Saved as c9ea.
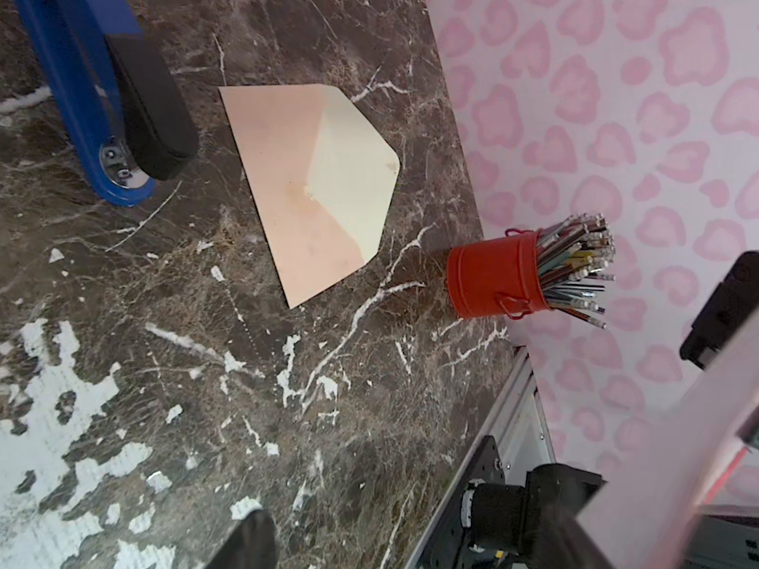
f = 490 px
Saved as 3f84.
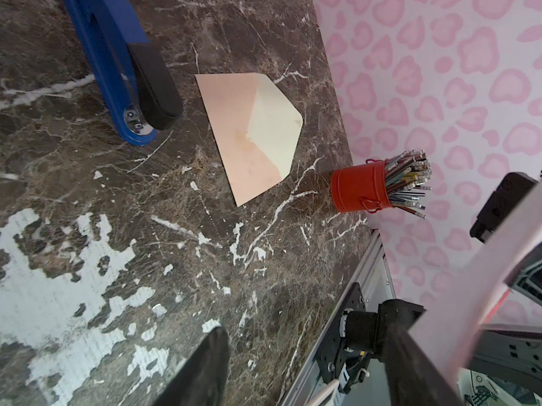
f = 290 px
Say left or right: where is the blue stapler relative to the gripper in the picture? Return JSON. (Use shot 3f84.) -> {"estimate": "left"}
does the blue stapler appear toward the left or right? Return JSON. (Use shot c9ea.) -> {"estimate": "left"}
